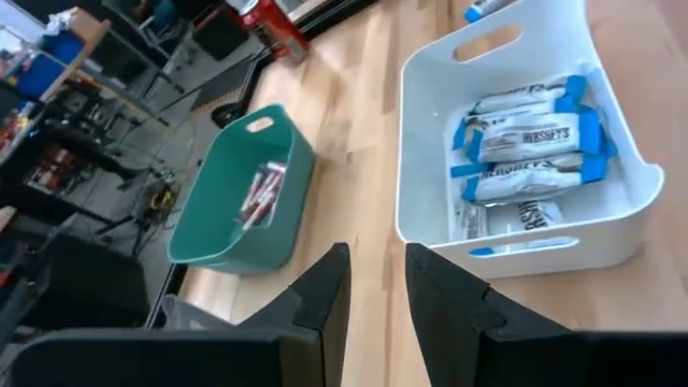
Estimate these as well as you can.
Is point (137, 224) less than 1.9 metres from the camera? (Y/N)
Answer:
N.
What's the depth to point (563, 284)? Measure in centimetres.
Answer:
Around 22.6 centimetres.
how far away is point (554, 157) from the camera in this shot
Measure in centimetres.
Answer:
Around 24.1 centimetres.
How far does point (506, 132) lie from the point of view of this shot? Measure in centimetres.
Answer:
Around 26.6 centimetres.
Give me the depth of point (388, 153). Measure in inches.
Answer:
Around 15.2 inches.
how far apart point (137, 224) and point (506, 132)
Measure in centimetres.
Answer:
Around 347.0 centimetres.
